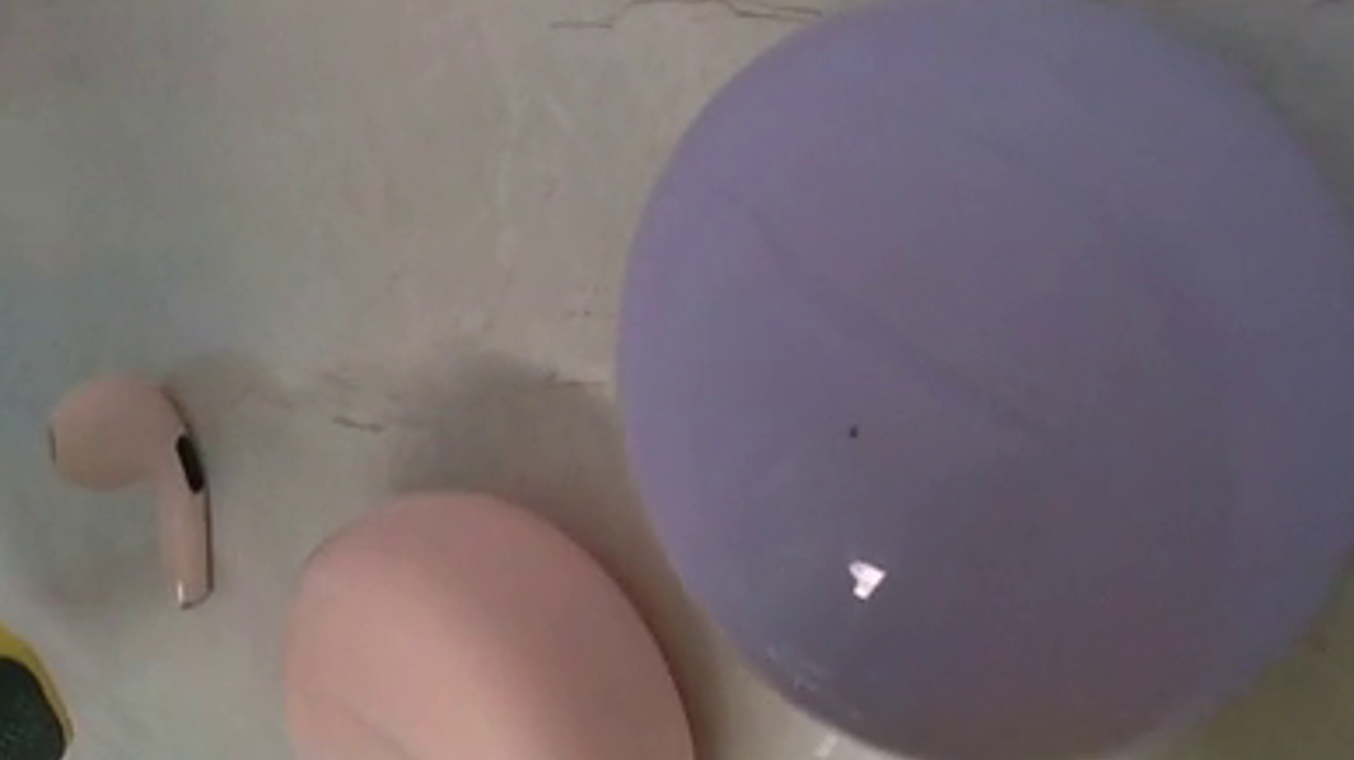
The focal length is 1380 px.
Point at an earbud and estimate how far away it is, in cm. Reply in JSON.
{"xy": [117, 429], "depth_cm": 17.5}
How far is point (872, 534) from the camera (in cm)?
8.3
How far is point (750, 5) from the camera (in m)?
0.105
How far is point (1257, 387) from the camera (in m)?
0.068
